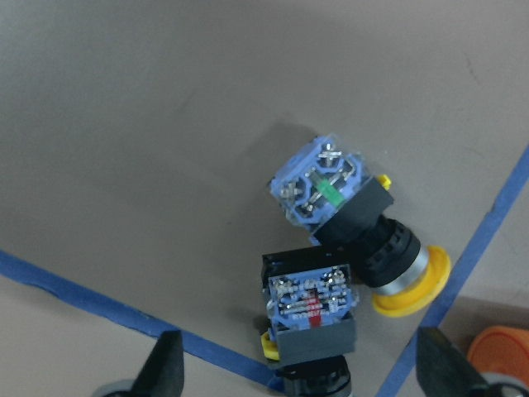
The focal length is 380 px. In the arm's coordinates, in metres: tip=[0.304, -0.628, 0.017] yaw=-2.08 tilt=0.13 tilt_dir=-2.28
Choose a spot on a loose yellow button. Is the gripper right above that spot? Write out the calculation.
Loose yellow button: at (355, 219)
Where the gripper would land: (296, 337)
Offset right in the image: about 0.022 m
Offset up in the image: about 0.051 m
Image right, in the arm's axes = (cos(yaw), sin(yaw)) = (cos(-2.08), sin(-2.08)) = (-0.487, -0.873)
Image up, in the arm's axes = (-sin(yaw), cos(yaw)) = (0.873, -0.487)
Move = offset right * image right + offset up * image up = 0.022 * (-0.487, -0.873) + 0.051 * (0.873, -0.487) = (0.034, -0.044) m
Target = tip + move = (0.304, -0.628) + (0.034, -0.044) = (0.338, -0.672) m
Length of the move = sqrt(0.034^2 + (-0.044)^2) = 0.056 m
Lined up (within 0.02 m)? 0.056 >= 0.02, so no
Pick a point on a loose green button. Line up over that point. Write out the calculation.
Loose green button: at (331, 193)
Where the gripper would land: (296, 337)
Offset right in the image: about 0.013 m
Offset up in the image: about 0.061 m
Image right, in the arm's axes = (cos(yaw), sin(yaw)) = (cos(-2.08), sin(-2.08)) = (-0.487, -0.873)
Image up, in the arm's axes = (-sin(yaw), cos(yaw)) = (0.873, -0.487)
Move = offset right * image right + offset up * image up = 0.013 * (-0.487, -0.873) + 0.061 * (0.873, -0.487) = (0.047, -0.041) m
Target = tip + move = (0.304, -0.628) + (0.047, -0.041) = (0.351, -0.669) m
Length of the move = sqrt(0.047^2 + (-0.041)^2) = 0.062 m
Lined up before moving (within 0.02 m)? 0.062 >= 0.02, so no
